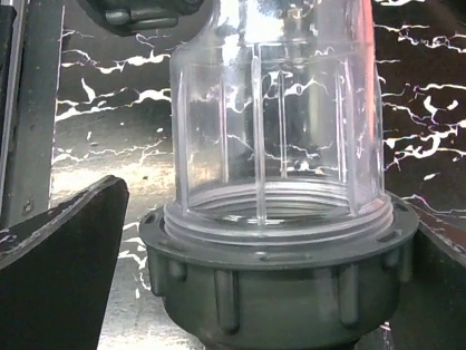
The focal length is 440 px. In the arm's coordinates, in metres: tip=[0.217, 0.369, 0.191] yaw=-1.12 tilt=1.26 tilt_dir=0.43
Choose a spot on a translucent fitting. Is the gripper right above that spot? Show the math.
Translucent fitting: at (278, 98)
Where the gripper would land: (238, 194)
Gap right in the image ≈ 0.003 m
Gap up in the image ≈ 0.002 m
Image right, in the arm's axes = (cos(yaw), sin(yaw)) = (cos(-1.12), sin(-1.12)) = (0.436, -0.900)
Image up, in the arm's axes = (-sin(yaw), cos(yaw)) = (0.900, 0.436)
Move = gap right × image right + gap up × image up = 0.003 × (0.436, -0.900) + 0.002 × (0.900, 0.436) = (0.003, -0.002) m
Target = tip + move = (0.217, 0.369) + (0.003, -0.002) = (0.220, 0.367) m
Length of the move = √(0.003² + (-0.002)²) = 0.004 m
Lined up (within 0.02 m)? 0.004 < 0.02, so yes
